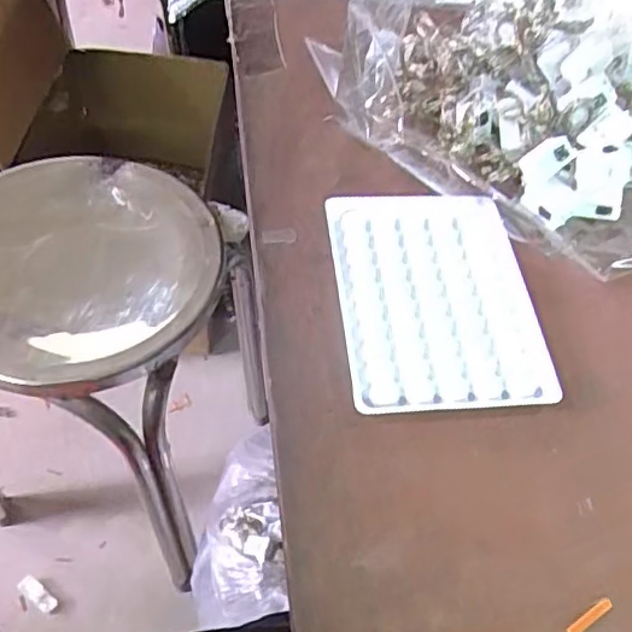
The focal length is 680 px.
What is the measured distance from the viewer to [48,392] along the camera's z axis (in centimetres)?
59.0

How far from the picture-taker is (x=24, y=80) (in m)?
0.961

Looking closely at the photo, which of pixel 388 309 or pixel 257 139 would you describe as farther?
pixel 257 139

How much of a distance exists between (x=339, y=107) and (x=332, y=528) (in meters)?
0.213

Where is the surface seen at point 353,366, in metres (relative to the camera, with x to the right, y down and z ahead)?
(0.017, 0.023, 0.306)

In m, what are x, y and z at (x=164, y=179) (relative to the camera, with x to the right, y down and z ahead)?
(-0.164, -0.148, 0.743)

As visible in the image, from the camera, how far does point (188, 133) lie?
1.171 m

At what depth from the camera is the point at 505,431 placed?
0.296 m

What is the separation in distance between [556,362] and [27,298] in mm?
577

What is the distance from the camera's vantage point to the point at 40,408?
105.2cm

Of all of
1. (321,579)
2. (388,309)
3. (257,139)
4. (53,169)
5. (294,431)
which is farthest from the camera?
(53,169)

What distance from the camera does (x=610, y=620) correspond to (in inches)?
9.95

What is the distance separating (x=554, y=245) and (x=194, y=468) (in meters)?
0.784

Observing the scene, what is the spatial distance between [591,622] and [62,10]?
1620 mm

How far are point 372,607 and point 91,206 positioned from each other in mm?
555

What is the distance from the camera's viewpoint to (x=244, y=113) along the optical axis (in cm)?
41.3

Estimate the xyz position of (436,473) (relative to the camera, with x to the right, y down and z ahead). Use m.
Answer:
(0.050, 0.065, 0.281)

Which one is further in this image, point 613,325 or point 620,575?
point 613,325

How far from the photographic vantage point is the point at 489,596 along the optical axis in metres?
0.257

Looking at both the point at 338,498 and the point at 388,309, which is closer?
the point at 338,498

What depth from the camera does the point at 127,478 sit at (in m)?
0.999

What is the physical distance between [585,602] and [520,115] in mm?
259

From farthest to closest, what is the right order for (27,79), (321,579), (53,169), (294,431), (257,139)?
1. (27,79)
2. (53,169)
3. (257,139)
4. (294,431)
5. (321,579)
